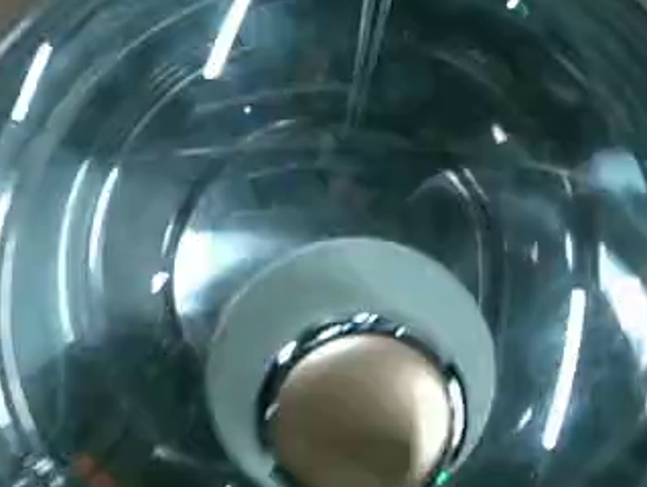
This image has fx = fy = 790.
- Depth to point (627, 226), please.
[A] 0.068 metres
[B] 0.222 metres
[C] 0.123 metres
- B
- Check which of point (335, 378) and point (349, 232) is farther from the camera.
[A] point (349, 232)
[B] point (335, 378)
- A
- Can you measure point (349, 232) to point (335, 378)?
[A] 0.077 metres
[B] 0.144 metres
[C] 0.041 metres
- A
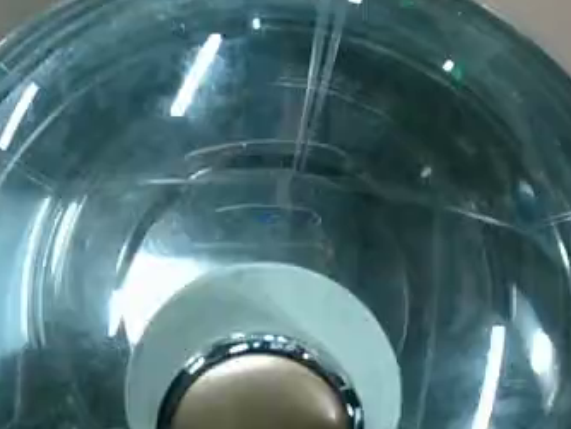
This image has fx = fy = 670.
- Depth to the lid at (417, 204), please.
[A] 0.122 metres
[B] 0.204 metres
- B
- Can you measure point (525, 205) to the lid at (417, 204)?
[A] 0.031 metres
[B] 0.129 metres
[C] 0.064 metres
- A
